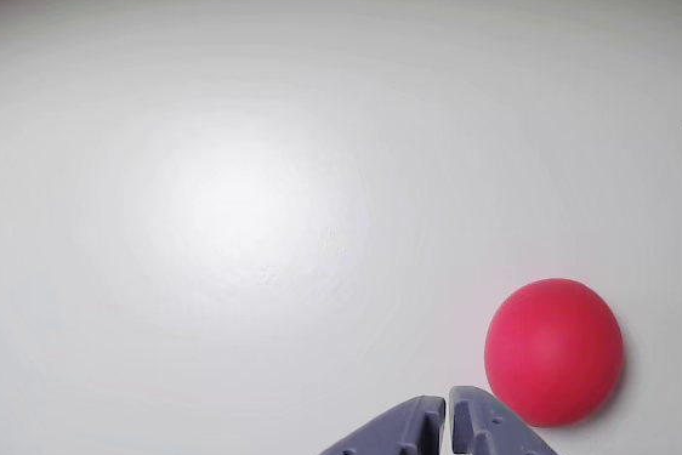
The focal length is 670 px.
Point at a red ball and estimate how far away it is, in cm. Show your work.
Position in the image: (555, 345)
Opposite edges: (554, 279), (554, 426)
Span in the image = 426 - 279 = 147 px
True span ~ 6.0 cm
Depth = focal length * true span / span in the image = 670 * 6.0 / 147 = 27.3 cm
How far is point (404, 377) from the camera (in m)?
0.299
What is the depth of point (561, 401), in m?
0.251
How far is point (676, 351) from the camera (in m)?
0.302
